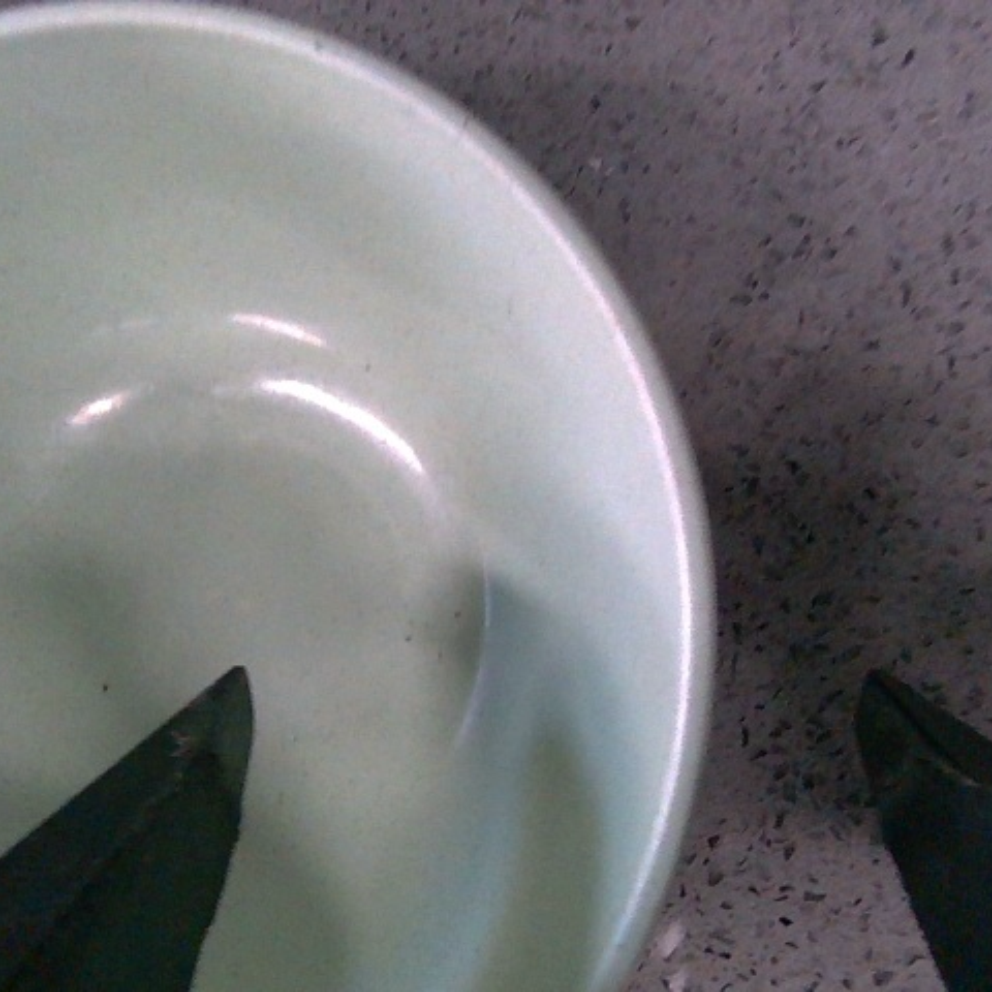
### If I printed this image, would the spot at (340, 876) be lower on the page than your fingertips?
Yes.

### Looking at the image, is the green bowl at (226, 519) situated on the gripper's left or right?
Left.

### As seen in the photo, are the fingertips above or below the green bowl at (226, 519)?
Below.

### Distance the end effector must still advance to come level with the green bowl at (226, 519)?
~4.3 cm.

